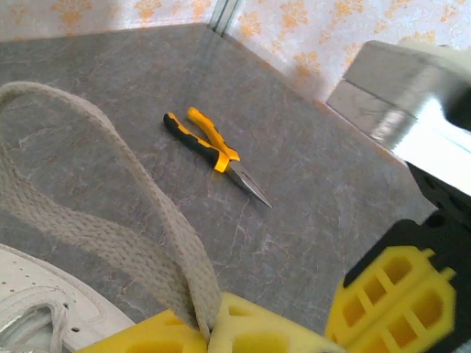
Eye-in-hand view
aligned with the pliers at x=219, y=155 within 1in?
nope

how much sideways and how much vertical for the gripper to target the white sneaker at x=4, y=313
left 3.7in / down 2.0in

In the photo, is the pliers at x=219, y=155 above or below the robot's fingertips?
above

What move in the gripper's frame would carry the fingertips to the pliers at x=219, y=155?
right 0.2in / down 3.0in / forward 11.8in

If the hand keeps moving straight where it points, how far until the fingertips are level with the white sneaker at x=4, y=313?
1.9in

